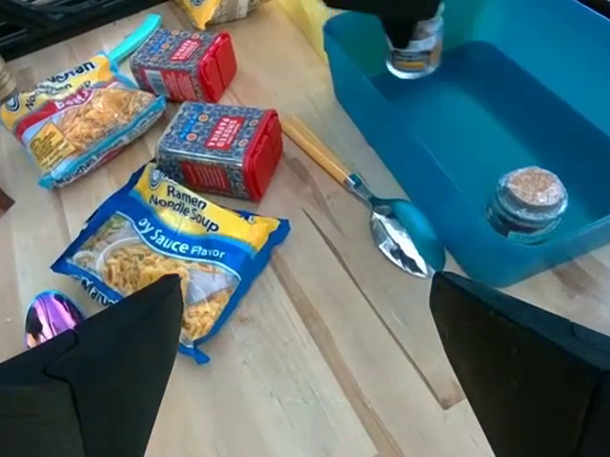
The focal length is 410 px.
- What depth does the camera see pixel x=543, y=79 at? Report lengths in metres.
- Estimated at 0.378 metres.
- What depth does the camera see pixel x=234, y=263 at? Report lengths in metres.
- Estimated at 0.266 metres.
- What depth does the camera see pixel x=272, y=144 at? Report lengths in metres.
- Estimated at 0.327 metres.
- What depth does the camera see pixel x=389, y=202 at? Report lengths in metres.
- Estimated at 0.308 metres.
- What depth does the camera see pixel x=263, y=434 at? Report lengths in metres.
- Estimated at 0.236 metres.
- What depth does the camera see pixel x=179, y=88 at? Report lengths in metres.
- Estimated at 0.386 metres.
